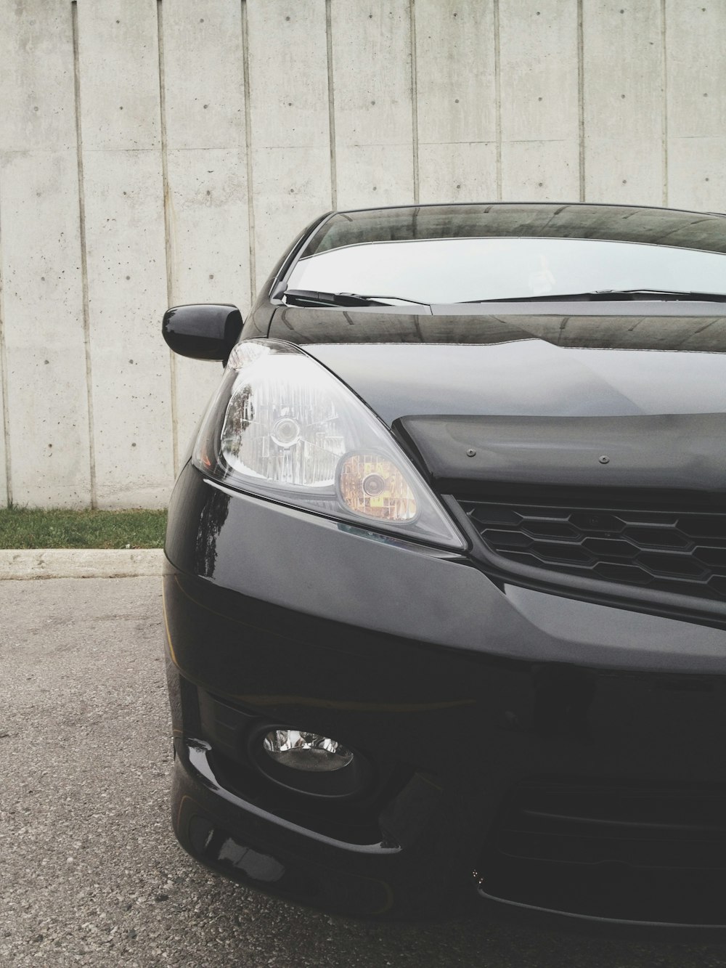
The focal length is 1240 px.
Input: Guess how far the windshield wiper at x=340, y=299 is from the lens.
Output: 265.6 centimeters.
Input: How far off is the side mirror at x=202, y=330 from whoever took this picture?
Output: 303.7 centimeters.
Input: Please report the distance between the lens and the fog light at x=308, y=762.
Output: 194.2 centimeters.
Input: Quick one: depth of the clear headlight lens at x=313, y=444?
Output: 208.0 centimeters.
